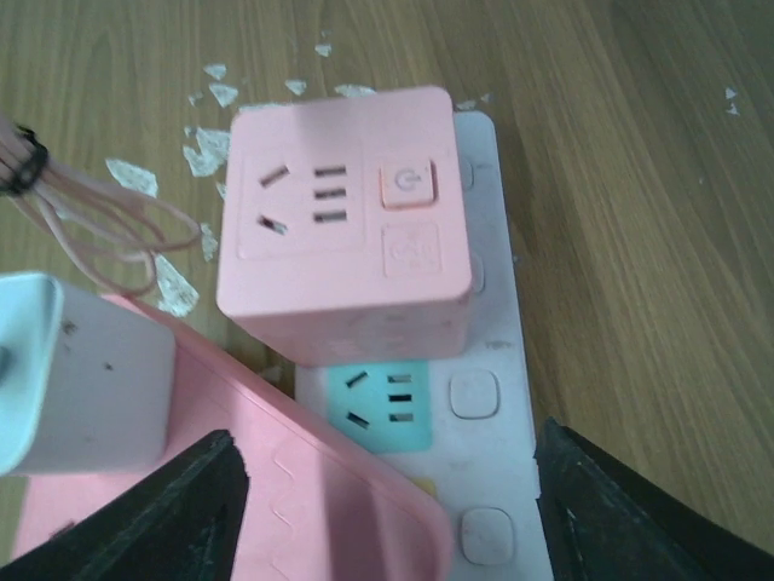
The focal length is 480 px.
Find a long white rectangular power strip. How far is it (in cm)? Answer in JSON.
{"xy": [448, 420], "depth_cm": 15.1}
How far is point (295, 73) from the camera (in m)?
0.246
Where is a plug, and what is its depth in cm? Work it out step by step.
Pixel: (345, 269)
Endpoints: (222, 237), (464, 220)
Size in pixels = sqrt((464 - 222)^2 + (237 - 220)^2) = 243 px
Real size: about 5.8 cm
Depth = focal length * real size / size in pixels = 480 * 5.8 / 243 = 11.5 cm
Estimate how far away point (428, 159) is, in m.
0.113
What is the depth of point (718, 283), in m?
0.191
